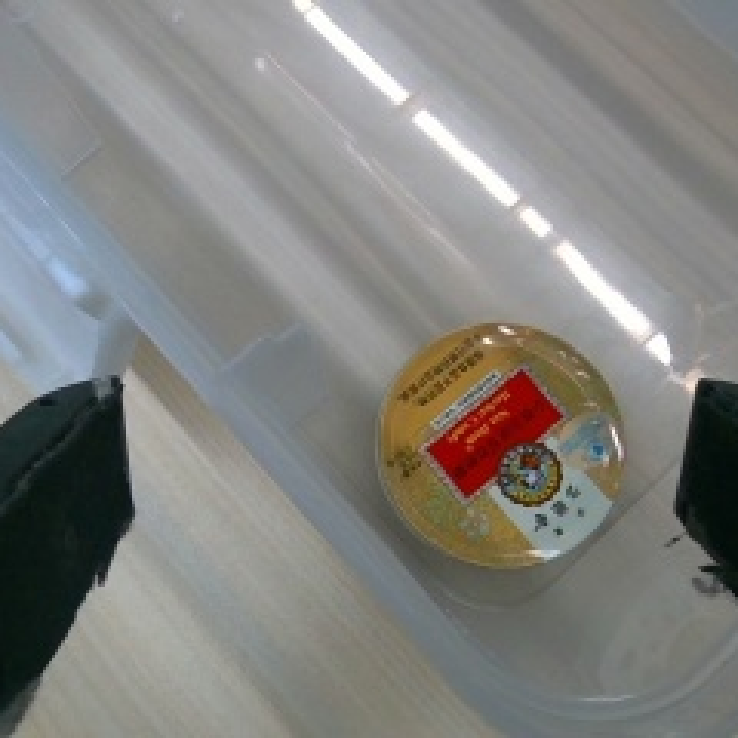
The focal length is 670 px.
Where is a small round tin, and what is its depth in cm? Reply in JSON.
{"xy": [499, 416], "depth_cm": 18.9}
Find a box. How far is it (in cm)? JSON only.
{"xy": [284, 186], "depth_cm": 23.3}
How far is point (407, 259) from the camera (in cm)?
22.7
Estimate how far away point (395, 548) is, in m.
0.21
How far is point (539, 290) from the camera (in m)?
0.22
